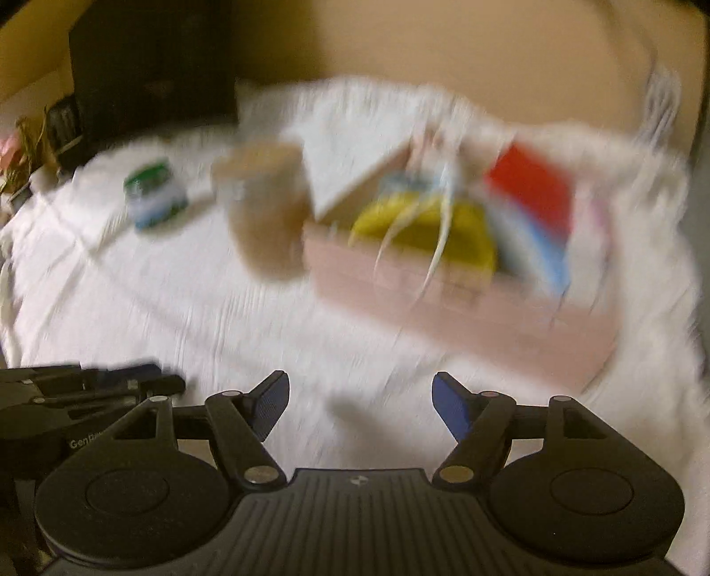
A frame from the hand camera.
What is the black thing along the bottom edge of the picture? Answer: A robot gripper
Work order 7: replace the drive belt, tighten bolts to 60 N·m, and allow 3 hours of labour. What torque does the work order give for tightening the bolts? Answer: The work order gives a torque of 60 N·m.
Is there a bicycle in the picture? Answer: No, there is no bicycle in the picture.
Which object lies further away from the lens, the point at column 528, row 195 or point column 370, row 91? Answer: point column 370, row 91
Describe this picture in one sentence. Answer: A black two-jawed gripper faces a surface covered in white cloth, which holds an open box of colourful items, a tan cylindrical object and a small jar with a green lid.
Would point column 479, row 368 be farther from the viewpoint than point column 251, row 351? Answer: no
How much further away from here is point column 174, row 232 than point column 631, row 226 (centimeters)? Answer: 12.6 centimetres
